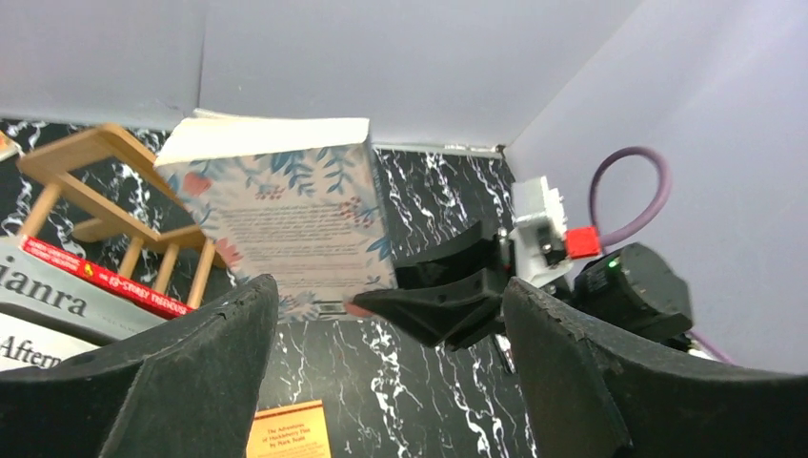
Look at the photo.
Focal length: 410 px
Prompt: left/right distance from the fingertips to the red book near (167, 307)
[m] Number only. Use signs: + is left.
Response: +0.236

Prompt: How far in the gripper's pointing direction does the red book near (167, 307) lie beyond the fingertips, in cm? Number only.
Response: 13.0

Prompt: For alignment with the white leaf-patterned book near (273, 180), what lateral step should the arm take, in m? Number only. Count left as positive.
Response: +0.071

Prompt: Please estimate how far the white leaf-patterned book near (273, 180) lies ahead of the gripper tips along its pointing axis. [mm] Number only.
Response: 100

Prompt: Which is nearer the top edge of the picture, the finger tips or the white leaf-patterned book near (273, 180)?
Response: the white leaf-patterned book near (273, 180)

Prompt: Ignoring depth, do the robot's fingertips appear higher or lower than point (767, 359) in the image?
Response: higher

